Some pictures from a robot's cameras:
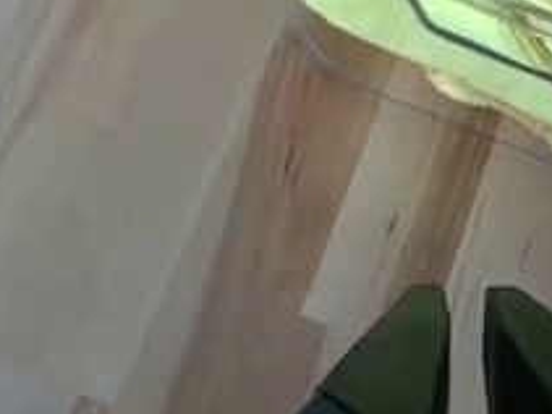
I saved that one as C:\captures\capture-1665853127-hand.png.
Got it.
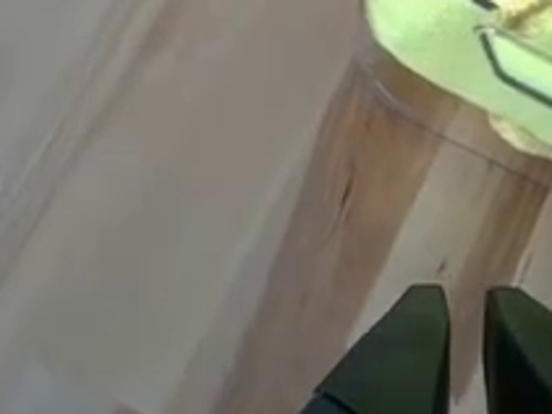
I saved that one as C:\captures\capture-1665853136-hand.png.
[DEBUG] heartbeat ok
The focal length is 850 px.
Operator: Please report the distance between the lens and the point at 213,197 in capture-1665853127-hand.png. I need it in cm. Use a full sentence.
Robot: The depth of the point at 213,197 in capture-1665853127-hand.png is 29.7cm.
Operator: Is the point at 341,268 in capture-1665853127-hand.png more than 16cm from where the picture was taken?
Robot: Yes.
